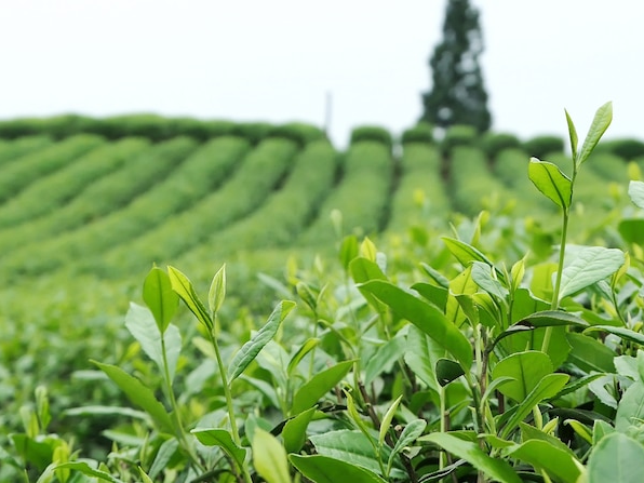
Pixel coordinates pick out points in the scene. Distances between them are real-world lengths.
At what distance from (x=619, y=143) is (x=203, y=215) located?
1189cm

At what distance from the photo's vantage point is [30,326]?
239 centimetres

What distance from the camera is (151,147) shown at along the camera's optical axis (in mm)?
16117

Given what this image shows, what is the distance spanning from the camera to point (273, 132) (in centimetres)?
1713

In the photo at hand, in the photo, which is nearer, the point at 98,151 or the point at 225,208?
the point at 225,208

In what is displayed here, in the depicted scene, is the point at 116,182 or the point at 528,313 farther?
the point at 116,182

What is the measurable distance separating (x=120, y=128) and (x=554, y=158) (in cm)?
1184

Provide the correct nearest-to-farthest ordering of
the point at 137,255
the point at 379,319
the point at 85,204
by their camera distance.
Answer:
1. the point at 379,319
2. the point at 137,255
3. the point at 85,204

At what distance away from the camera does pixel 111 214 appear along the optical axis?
12212 mm

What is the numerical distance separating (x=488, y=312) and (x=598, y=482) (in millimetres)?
193

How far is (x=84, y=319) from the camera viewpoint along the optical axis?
252 centimetres

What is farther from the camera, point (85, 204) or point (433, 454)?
point (85, 204)

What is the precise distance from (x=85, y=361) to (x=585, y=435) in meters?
2.07

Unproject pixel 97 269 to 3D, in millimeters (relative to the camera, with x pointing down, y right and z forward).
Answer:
(397, -3171, 8640)

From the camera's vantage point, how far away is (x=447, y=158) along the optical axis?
17488mm

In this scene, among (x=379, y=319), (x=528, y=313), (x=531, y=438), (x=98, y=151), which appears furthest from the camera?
(x=98, y=151)

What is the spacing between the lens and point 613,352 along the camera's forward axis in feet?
1.72

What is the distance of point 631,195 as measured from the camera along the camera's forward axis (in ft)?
1.64

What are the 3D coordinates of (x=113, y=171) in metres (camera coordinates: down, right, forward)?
(-1.67, -4.94, 14.52)

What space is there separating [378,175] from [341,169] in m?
1.37

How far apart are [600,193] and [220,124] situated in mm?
10433

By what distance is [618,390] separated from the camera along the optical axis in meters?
0.52

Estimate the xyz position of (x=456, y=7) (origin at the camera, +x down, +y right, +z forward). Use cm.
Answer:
(-960, 550, 2508)
